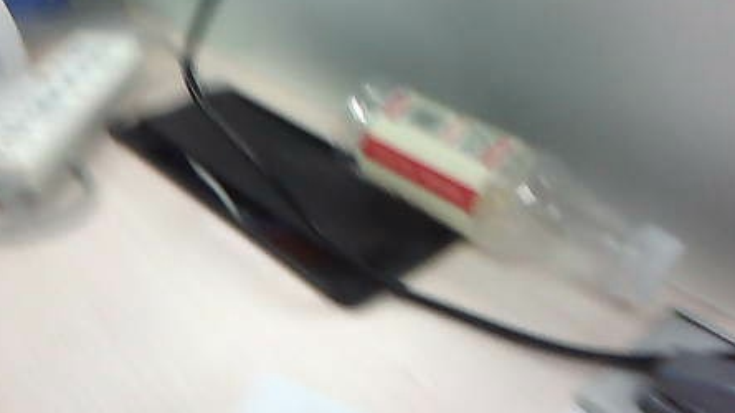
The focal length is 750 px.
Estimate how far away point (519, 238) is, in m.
0.426
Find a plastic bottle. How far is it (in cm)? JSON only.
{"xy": [504, 194], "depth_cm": 41.5}
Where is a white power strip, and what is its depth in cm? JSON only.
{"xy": [9, 159], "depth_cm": 47.5}
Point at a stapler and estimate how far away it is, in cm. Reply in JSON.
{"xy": [720, 403], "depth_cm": 32.1}
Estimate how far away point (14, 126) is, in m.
0.510
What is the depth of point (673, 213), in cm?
39.8
